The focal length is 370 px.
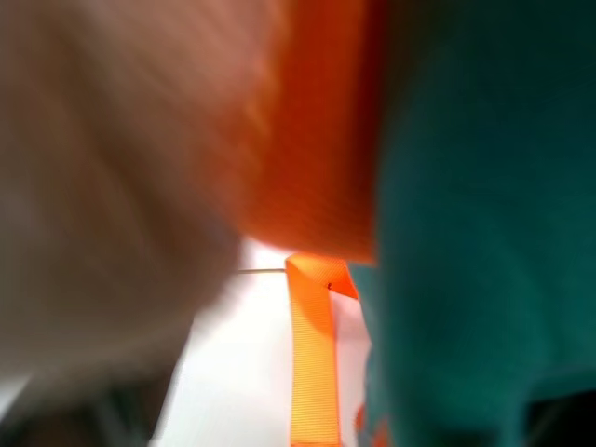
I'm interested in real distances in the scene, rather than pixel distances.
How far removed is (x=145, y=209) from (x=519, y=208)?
6.6cm

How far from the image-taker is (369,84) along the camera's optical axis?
70 mm

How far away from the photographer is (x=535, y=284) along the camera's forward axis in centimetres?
6.3

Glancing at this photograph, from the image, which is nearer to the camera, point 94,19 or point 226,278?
point 94,19

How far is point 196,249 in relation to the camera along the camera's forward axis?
0.079m

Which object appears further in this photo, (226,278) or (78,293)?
(226,278)

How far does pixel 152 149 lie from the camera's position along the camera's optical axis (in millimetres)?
69

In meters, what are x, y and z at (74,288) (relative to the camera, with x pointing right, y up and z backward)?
(-0.037, -0.011, -0.062)

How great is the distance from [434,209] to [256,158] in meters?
0.037

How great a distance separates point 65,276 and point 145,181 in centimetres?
2.1

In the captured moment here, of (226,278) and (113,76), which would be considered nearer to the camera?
(113,76)

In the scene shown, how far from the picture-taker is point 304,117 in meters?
0.074

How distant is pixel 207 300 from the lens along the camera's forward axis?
0.082 metres

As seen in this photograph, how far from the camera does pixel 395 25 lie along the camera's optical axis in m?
0.064

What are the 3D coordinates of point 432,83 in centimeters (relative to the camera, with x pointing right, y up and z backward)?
(2.3, 2.3, -6.0)

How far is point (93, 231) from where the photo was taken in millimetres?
62

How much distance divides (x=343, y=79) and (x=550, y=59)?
3.4cm

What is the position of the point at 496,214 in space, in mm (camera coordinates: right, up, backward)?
(34, 1, -61)

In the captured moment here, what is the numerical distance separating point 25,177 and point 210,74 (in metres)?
0.037

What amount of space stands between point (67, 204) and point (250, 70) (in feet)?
0.139

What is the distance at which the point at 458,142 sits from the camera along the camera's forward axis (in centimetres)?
6.0
